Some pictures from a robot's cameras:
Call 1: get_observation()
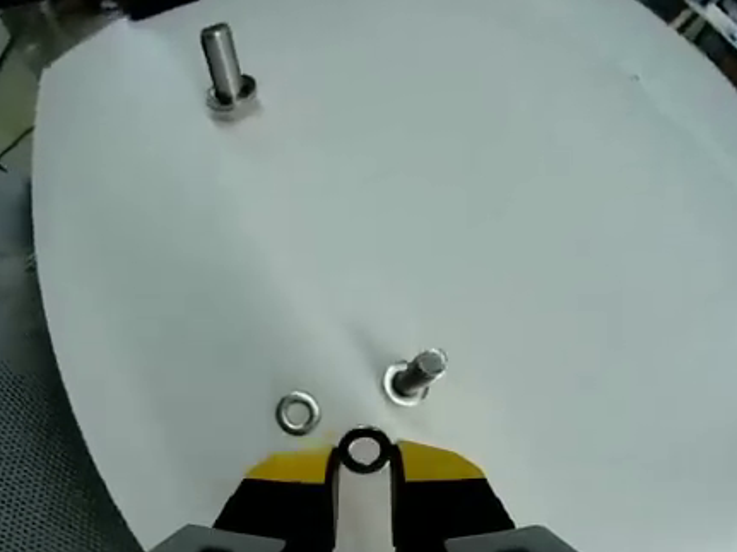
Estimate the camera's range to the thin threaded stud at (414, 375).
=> 110mm
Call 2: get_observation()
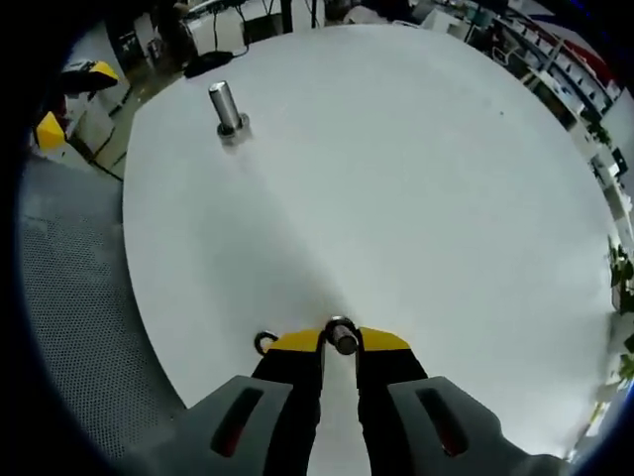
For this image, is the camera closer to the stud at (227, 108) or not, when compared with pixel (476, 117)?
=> yes
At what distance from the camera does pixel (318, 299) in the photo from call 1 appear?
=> 172mm
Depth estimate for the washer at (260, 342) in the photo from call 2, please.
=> 128mm
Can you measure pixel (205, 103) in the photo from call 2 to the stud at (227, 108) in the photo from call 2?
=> 137mm
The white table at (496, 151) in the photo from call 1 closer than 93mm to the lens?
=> no
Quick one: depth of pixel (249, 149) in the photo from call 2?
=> 185mm
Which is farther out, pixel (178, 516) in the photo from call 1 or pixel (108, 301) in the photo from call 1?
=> pixel (108, 301) in the photo from call 1
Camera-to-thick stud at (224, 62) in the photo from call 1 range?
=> 179mm
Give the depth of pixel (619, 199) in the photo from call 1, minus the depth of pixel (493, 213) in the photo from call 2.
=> 45mm
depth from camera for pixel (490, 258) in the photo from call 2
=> 152mm
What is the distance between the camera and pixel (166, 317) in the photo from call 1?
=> 163mm
